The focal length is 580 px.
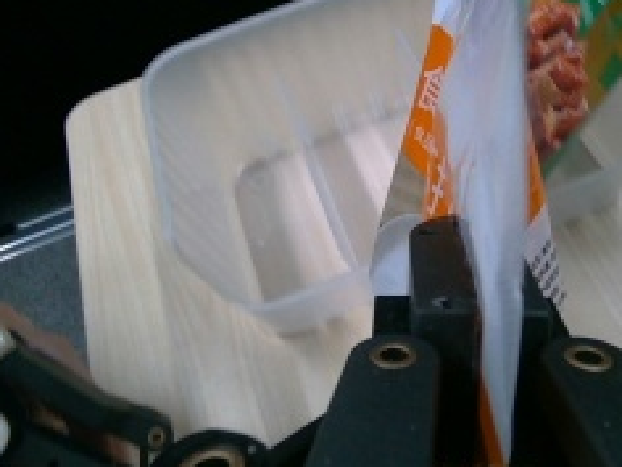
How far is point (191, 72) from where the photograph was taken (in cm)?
31.8

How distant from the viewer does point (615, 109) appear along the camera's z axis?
0.953 ft

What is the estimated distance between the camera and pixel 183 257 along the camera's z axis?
9.94 inches

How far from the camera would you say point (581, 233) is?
29.7 centimetres

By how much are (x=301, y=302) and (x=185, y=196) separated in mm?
78

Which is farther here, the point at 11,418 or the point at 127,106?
the point at 127,106

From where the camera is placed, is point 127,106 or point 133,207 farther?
point 127,106

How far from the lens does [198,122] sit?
33.6cm

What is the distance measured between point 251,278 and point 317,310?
2.48 inches

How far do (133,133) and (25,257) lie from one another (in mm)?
957

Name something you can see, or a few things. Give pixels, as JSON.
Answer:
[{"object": "packet", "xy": [473, 167]}]

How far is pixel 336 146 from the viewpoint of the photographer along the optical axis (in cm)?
37.3

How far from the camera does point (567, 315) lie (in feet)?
0.905

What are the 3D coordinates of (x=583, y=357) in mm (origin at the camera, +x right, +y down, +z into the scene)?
(34, 16, 68)

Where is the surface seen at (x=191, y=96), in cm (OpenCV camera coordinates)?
(-6.4, -7.5, 32.5)

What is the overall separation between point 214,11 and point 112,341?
76.0cm

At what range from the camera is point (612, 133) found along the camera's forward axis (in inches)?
11.77

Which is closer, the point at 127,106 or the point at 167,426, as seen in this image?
the point at 167,426
